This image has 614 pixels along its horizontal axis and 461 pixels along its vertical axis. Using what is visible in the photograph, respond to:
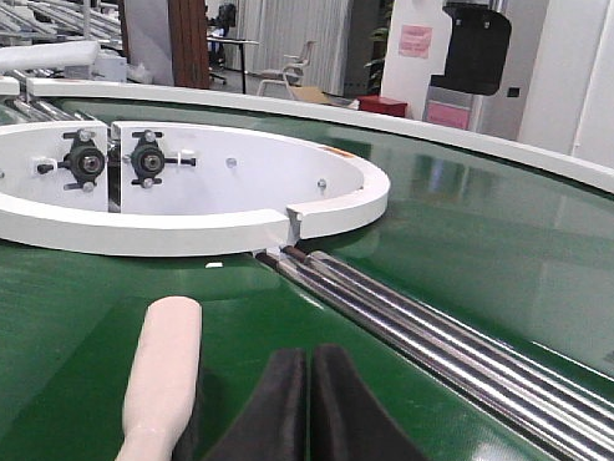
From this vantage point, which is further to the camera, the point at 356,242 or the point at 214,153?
the point at 214,153

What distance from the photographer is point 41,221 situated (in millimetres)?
614

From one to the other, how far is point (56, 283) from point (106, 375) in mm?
162

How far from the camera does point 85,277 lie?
57.8 centimetres

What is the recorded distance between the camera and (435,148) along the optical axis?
1.44 meters

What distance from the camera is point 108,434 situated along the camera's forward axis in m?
0.38

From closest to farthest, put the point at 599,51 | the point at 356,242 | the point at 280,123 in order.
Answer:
the point at 356,242
the point at 280,123
the point at 599,51

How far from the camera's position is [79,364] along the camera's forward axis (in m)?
0.45

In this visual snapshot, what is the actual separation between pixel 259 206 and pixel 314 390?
1.05 meters

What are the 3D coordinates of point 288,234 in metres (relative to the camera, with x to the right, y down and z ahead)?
(-0.020, 0.005, 0.700)

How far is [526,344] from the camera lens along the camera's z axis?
1.832ft

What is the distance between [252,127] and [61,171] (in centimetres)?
53.6

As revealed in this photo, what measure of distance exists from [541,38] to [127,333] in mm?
3302

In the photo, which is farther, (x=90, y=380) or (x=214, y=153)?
(x=214, y=153)

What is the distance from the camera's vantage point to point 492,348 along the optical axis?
0.54 m

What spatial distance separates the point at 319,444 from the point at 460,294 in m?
0.58

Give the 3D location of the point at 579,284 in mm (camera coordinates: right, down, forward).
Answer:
(316, 63, 714)

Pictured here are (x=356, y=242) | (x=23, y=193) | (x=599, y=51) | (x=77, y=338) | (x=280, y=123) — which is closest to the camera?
(x=77, y=338)

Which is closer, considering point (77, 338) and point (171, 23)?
point (77, 338)

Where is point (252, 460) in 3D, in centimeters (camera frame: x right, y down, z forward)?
(-0.7, 2.9, 7.7)

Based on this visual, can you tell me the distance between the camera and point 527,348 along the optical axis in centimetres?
55.1

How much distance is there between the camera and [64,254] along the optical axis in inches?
24.25

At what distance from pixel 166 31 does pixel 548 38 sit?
7.131ft
